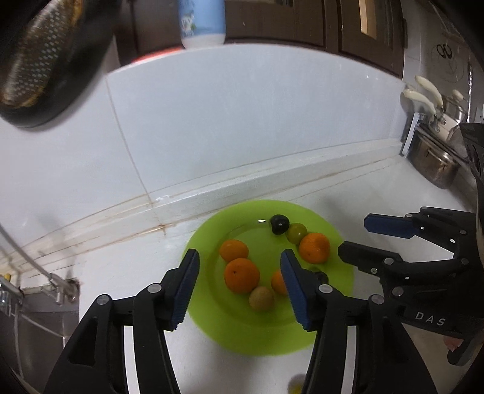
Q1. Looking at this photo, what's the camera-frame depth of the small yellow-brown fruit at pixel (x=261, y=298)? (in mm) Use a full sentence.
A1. In this image, the depth of the small yellow-brown fruit at pixel (x=261, y=298) is roughly 179 mm.

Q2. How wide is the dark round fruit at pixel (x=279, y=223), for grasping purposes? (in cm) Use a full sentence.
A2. From the image, the width of the dark round fruit at pixel (x=279, y=223) is estimated at 2.6 cm.

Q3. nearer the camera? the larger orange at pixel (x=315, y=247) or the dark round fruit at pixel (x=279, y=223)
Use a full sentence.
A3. When the larger orange at pixel (x=315, y=247) and the dark round fruit at pixel (x=279, y=223) are compared by distance to the camera, the closer is the larger orange.

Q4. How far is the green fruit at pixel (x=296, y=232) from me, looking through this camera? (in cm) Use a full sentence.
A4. The z-distance from the camera to the green fruit at pixel (x=296, y=232) is 23.8 cm.

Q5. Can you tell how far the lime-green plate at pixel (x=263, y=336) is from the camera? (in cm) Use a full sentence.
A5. Seen from the camera, the lime-green plate at pixel (x=263, y=336) lies at a depth of 16.0 cm.

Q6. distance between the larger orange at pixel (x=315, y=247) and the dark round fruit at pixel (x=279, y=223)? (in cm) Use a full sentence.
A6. The distance separating the larger orange at pixel (x=315, y=247) and the dark round fruit at pixel (x=279, y=223) is roughly 6.2 cm.

